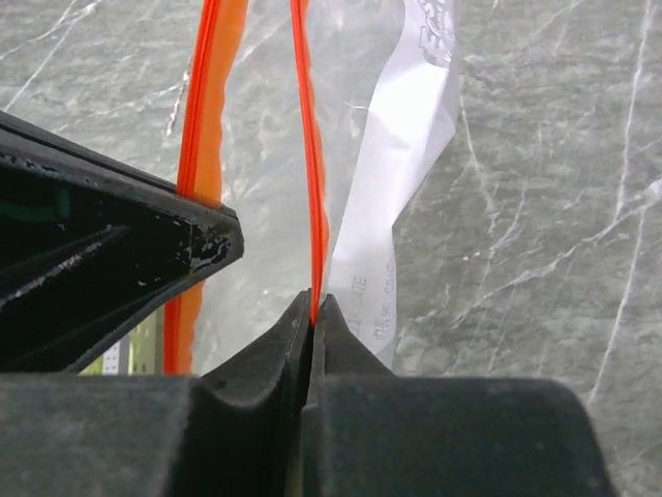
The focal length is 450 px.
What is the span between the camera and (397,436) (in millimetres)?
31

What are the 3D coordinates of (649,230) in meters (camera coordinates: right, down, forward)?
(0.266, -0.015, 0.371)

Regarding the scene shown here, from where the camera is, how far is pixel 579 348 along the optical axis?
1.132ft

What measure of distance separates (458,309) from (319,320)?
10.75 inches

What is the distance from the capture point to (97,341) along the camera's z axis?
0.353 feet

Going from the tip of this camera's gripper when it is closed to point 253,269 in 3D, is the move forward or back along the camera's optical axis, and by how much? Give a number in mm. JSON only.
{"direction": "forward", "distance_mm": 248}

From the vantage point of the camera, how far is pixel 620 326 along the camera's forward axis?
347 millimetres

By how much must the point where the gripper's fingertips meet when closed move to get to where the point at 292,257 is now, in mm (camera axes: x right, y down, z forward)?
(-29, -10, 248)

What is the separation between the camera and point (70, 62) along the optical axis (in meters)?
0.51

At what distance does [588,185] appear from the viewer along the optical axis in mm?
390

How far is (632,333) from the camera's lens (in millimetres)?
344

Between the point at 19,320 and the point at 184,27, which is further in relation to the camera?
the point at 184,27

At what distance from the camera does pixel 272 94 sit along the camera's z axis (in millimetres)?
462

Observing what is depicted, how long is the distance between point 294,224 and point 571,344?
0.815 feet

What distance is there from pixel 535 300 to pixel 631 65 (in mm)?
260

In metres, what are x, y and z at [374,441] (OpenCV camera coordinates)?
(0.003, 0.013, 0.030)

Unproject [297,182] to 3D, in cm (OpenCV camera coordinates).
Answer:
(-3.2, -6.2, 42.2)

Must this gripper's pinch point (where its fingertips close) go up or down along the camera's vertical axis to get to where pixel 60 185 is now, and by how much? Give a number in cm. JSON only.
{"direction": "up", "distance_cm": 3.1}

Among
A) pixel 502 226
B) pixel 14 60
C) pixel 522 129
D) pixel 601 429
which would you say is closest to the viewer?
pixel 601 429

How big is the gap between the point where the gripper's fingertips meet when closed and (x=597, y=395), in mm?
289

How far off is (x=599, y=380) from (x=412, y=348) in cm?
14.1

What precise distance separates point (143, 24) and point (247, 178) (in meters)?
0.25

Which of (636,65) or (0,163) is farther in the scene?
(636,65)

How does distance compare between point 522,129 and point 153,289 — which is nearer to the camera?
point 153,289

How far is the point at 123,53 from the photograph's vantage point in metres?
0.51

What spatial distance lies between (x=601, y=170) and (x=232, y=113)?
0.35 meters

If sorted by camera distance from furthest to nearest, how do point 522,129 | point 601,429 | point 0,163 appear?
point 522,129
point 601,429
point 0,163
